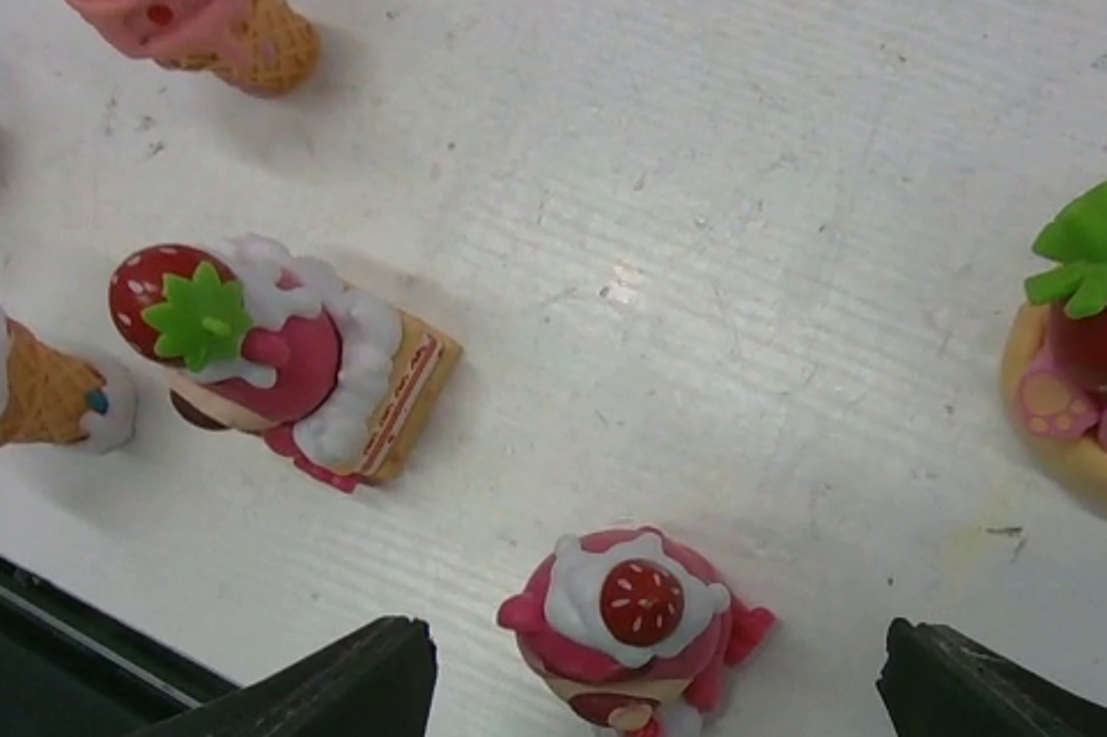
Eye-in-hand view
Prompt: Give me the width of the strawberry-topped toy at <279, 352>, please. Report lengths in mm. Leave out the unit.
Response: 39

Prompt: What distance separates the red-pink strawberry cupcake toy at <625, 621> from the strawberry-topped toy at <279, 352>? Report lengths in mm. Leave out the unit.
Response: 85

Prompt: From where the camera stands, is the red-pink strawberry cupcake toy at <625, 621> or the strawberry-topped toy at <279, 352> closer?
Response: red-pink strawberry cupcake toy

